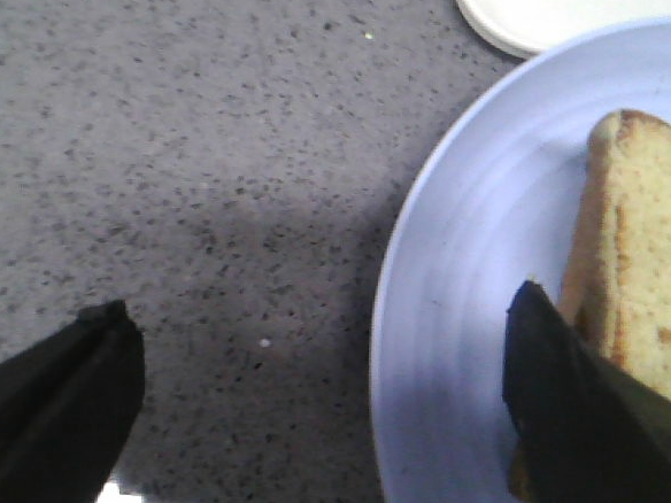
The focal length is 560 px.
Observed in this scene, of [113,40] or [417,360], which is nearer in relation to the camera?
[417,360]

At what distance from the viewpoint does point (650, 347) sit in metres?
0.133

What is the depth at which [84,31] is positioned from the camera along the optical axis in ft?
0.651

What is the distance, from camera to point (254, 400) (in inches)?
6.78

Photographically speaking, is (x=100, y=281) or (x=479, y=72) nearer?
(x=100, y=281)

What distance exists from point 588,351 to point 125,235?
0.144 meters

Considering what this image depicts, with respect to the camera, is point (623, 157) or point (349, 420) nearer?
point (623, 157)

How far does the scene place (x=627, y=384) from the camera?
79mm

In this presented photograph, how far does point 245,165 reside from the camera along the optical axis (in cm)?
19.0

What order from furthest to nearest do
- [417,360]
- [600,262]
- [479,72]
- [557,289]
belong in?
[479,72] > [557,289] > [417,360] > [600,262]

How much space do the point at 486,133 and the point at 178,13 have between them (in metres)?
0.119

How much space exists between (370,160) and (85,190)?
95 mm

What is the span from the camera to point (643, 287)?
13.7 centimetres

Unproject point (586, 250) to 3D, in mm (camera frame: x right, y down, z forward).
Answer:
(68, 0, 153)

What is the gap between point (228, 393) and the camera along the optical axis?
0.172 m

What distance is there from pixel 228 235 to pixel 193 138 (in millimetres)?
37

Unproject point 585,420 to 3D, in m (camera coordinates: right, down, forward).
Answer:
(0.036, 0.024, 0.083)

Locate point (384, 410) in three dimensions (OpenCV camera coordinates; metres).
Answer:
(0.012, 0.040, 0.144)

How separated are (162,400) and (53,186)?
7.8 centimetres

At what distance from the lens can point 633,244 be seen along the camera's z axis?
0.139 m

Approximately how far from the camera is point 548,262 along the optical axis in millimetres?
184

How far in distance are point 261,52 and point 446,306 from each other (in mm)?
111

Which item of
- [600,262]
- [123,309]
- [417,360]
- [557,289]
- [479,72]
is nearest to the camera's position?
[123,309]
